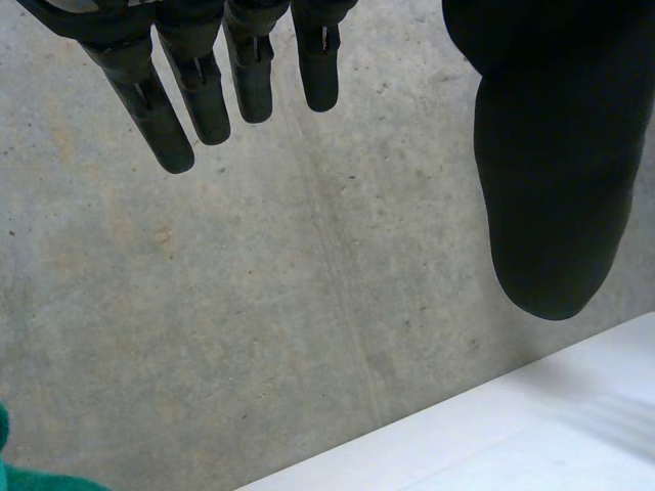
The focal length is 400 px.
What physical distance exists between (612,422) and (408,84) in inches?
24.12

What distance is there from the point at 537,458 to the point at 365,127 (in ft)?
1.824

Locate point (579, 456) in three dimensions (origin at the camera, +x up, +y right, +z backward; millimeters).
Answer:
(-239, 289, -457)

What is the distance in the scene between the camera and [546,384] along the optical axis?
2.155 feet

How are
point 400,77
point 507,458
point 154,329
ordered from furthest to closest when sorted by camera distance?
point 400,77, point 154,329, point 507,458

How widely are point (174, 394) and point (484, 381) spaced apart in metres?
0.538

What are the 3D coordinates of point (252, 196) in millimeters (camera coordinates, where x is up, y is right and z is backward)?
(85, -125, -659)

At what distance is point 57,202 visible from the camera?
0.590 metres

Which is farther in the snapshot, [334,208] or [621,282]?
[621,282]

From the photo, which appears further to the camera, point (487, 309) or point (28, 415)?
point (487, 309)

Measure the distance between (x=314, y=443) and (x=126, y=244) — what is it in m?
0.435

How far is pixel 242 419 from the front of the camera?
0.632 m

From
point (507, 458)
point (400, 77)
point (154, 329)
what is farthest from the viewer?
point (400, 77)

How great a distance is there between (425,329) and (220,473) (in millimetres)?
408

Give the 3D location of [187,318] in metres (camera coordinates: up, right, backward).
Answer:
(-0.108, -0.218, -0.623)

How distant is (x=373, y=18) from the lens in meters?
0.731

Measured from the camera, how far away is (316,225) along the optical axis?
68.1cm

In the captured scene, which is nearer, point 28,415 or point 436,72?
point 28,415

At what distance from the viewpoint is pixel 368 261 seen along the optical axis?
699 millimetres

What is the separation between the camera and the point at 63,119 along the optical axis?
598mm

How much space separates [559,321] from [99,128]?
88.5 centimetres

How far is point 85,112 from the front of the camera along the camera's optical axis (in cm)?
60.6

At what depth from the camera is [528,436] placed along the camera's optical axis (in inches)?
20.66
